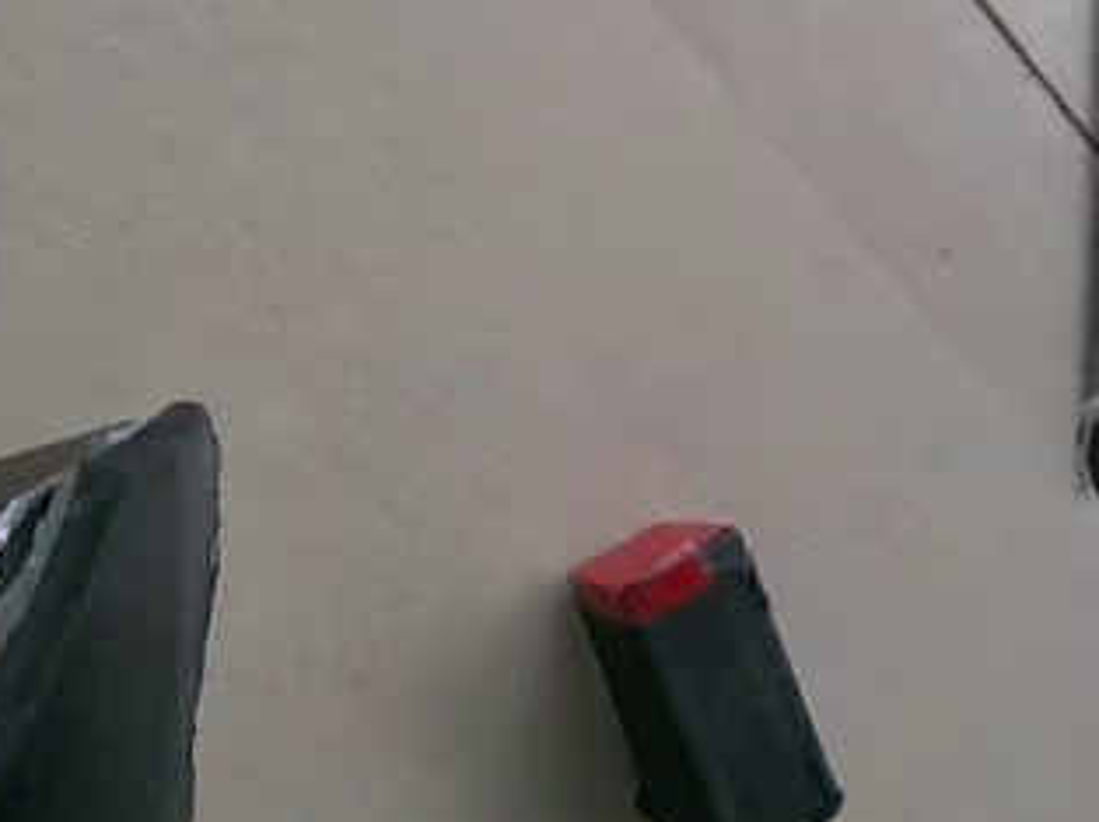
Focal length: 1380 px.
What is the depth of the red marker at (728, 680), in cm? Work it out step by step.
Actual size ≈ 1.9 cm
Edge pixels: (621, 721), (788, 658)
Size in the image = √((788 - 621)² + (721 - 658)²) = 178 px
Distance from the camera = focal length × actual size / size in the image = 1380 × 1.9 / 178 = 14.7 cm
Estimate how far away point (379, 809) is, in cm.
13.9
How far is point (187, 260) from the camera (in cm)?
13.9
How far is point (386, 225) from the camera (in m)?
0.146
